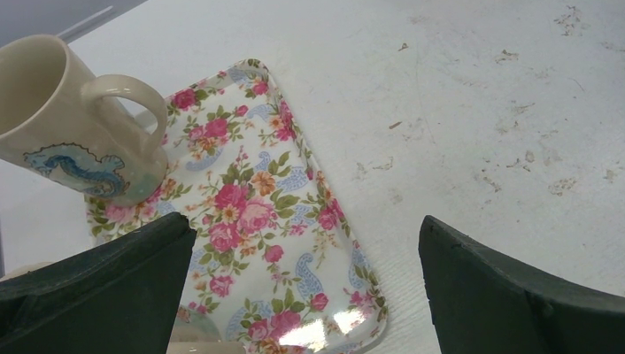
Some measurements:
Question: Give me the range from the camera to pixel x=206, y=231.
Answer: approx. 0.336 m

Question: Give the depth of pixel x=205, y=150 relative to the camera.
Answer: approx. 0.376 m

Question: Which one's nearer, pixel x=320, y=34 or pixel x=223, y=287?
Answer: pixel x=223, y=287

